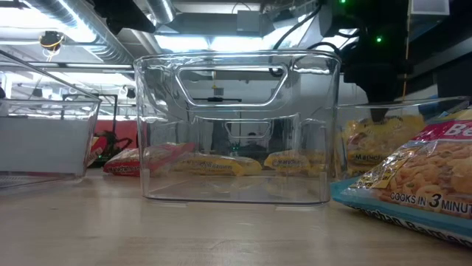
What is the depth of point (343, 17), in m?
0.366
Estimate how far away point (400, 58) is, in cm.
37.7
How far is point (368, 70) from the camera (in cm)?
34.4
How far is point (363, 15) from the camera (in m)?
0.366
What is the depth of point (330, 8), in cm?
36.4
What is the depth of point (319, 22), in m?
0.408
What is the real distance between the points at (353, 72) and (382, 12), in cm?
10.8
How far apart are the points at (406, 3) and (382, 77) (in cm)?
13.5
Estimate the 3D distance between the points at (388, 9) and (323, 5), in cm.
9.5
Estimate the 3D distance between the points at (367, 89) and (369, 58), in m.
0.051
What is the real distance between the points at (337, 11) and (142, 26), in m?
0.328
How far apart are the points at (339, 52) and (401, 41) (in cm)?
8.9
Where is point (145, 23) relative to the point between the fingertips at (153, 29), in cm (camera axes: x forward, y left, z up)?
-1.2, 1.1, 0.6
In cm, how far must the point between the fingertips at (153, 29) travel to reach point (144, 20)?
2.0
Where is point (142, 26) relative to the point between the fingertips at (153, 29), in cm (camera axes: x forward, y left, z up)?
-1.3, 1.5, 0.0
